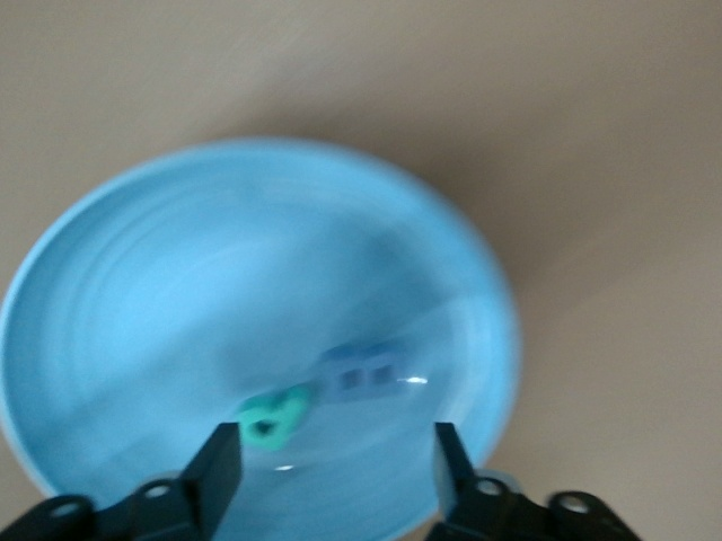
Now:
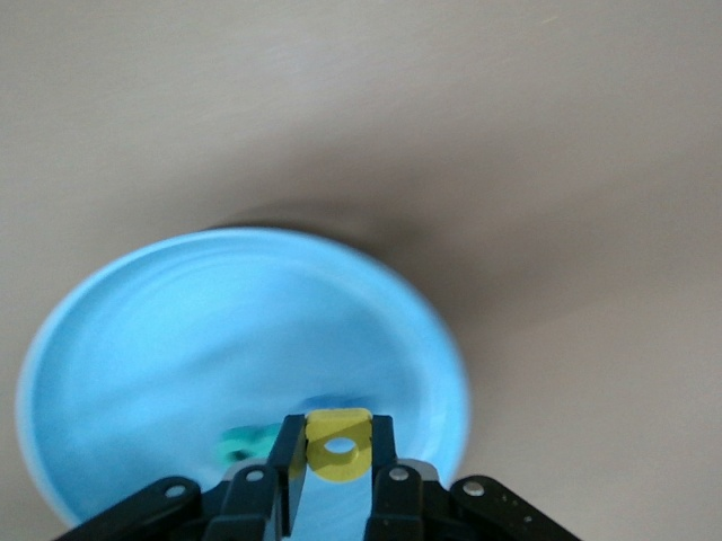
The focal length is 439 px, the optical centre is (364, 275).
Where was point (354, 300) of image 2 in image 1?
[364, 226]
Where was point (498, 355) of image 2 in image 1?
[536, 271]
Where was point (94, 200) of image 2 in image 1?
[35, 151]
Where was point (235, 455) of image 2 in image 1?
[256, 427]
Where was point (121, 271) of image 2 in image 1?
[81, 227]
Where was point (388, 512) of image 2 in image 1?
on the gripper
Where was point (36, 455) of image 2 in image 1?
[29, 459]
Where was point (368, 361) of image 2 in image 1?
[390, 298]
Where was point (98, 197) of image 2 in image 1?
[40, 147]
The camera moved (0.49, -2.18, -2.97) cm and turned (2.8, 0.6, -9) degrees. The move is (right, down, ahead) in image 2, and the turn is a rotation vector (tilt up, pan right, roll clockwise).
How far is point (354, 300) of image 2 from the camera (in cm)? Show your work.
In image 1: (364, 226)
Lens distortion: small
Without the rotation = (364, 226) rotated by (-2.8, -0.6, 9) degrees = (365, 248)
Parallax in y = 248 − 300 = -52 px
Pixels from centre = 248 − 275 = -27 px
Depth = (focal length × move down − pixels from centre × move ahead) / parallax = (439 × (-2.18) − (-27) × (-2.97)) / (-52) = (-957.02 − 80.19) / (-52) = -1037.21 / (-52) = 19.9 cm
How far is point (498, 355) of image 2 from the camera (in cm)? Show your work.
In image 1: (536, 271)
Lens distortion: small
Without the rotation = (536, 271) rotated by (-2.8, -0.6, 9) degrees = (528, 319)
Parallax in y = 319 − 355 = -36 px
Pixels from centre = 319 − 275 = 44 px
Depth = (focal length × move down − pixels from centre × move ahead) / parallax = (439 × (-2.18) − 44 × (-2.97)) / (-36) = (-957.02 − (-130.68)) / (-36) = -826.34 / (-36) = 23.0 cm
